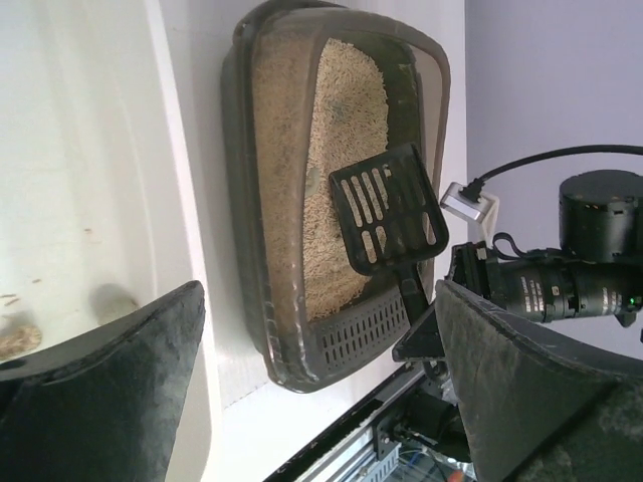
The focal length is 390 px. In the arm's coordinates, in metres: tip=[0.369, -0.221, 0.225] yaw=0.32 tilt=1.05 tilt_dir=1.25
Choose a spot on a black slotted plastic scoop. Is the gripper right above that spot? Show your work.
Black slotted plastic scoop: at (387, 206)
Going straight down, the gripper lands at: (132, 250)
Offset right in the image ≈ 0.220 m
Offset up in the image ≈ 0.026 m
Image right, in the arm's axes = (cos(yaw), sin(yaw)) = (cos(0.32), sin(0.32)) = (0.949, 0.315)
Image up, in the arm's axes = (-sin(yaw), cos(yaw)) = (-0.315, 0.949)
Move = offset right × image right + offset up × image up = 0.220 × (0.949, 0.315) + 0.026 × (-0.315, 0.949) = (0.201, 0.094) m
New position = tip + move = (0.369, -0.221) + (0.201, 0.094) = (0.570, -0.127) m
Length of the move = √(0.201² + 0.094²) = 0.222 m
Lined up (within 0.02 m)? 0.222 ≥ 0.02, so no
